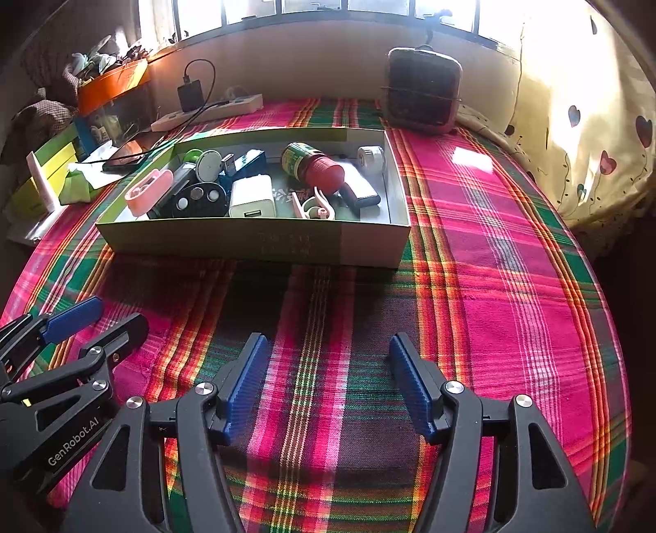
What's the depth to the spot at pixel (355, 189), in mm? about 191 mm
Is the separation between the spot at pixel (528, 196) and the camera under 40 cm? yes
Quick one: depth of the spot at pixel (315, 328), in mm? about 133 mm
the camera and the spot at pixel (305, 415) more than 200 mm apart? no
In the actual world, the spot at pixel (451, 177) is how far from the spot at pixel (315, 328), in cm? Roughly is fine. about 22 cm
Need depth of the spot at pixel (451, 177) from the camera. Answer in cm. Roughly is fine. about 23 cm
